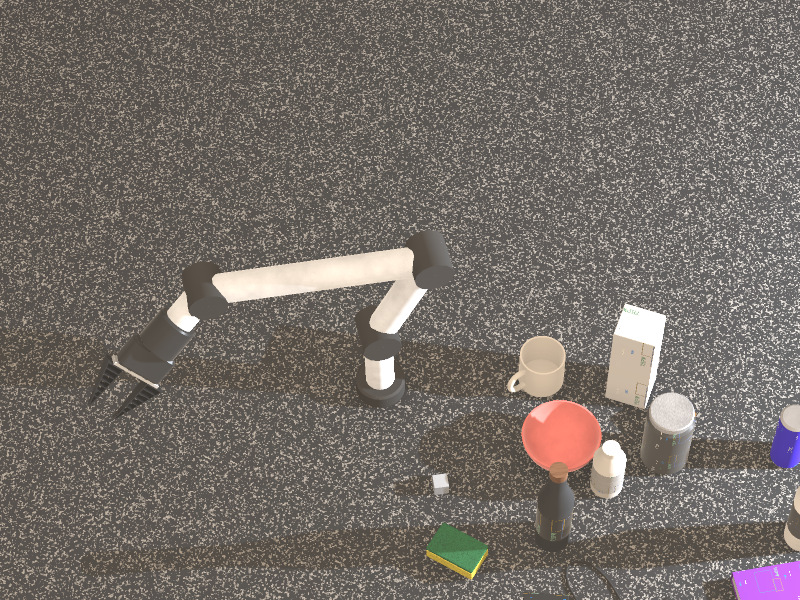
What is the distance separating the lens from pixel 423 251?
3.24 m

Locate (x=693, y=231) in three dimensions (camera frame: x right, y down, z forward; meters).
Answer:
(0.549, -0.128, 3.737)

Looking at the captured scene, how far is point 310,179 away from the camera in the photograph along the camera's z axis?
382.0 centimetres

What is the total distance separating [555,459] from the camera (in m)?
3.47

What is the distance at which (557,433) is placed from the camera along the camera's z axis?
3.49 metres

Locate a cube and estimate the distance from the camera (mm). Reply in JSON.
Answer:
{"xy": [440, 484], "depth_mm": 3418}

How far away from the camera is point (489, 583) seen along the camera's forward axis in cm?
334.1

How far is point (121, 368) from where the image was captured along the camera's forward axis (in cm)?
335.9

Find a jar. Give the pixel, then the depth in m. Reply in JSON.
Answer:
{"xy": [668, 433], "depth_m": 3.334}

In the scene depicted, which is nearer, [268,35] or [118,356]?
[118,356]

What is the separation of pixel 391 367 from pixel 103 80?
936 mm

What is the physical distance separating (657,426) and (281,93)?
3.577 ft

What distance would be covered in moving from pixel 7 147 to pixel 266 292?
84.0 centimetres

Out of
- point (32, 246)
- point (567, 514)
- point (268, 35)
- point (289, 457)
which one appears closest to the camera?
point (567, 514)

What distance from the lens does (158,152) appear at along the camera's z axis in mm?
3863

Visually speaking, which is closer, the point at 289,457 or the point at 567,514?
the point at 567,514

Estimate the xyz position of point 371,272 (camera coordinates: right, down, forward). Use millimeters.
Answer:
(-46, -45, 3260)

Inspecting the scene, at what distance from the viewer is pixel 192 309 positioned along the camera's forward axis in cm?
331.1

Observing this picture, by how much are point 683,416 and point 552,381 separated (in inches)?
10.58
